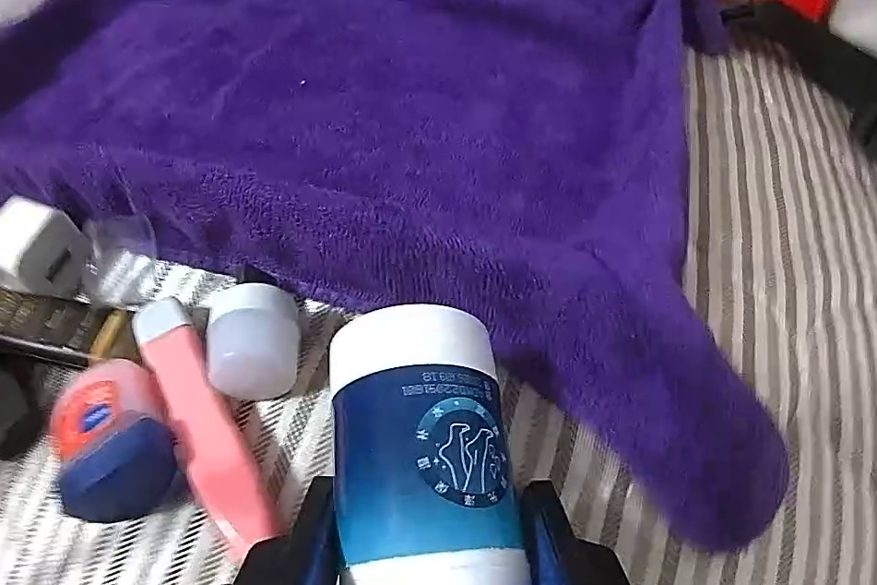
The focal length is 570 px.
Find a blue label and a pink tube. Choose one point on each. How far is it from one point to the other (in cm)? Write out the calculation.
Blue label: pixel (427, 508), depth ≈ 8.9 cm
Pink tube: pixel (208, 435), depth ≈ 12.5 cm
Offset in the image plane ≈ 5.2 cm
Depth offset = 12.5 − 8.9 = 3.6 cm
Distance = √(offset in the image plane² + depth offset²) = √(5.2² + 3.6²) = 6.3 cm
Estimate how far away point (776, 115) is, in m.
0.203
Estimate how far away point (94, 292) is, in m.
0.160
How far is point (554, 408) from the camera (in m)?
0.136
